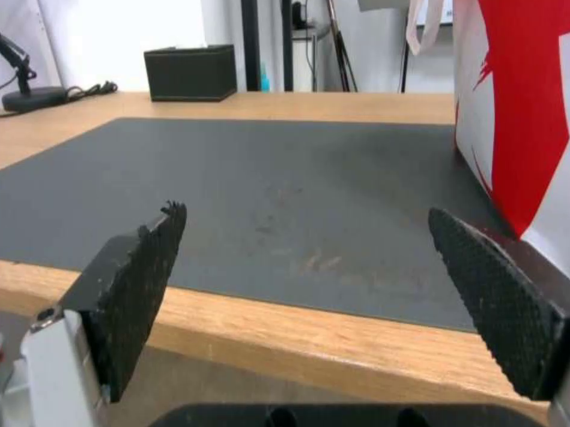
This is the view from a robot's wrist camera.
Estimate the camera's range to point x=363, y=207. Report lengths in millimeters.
320 mm.
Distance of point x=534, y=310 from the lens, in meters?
0.072 m.
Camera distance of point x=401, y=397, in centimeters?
19.1 cm.
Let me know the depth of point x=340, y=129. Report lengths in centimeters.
52.1 cm.
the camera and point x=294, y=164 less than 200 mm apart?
No.
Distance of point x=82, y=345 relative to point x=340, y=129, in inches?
19.6 in.
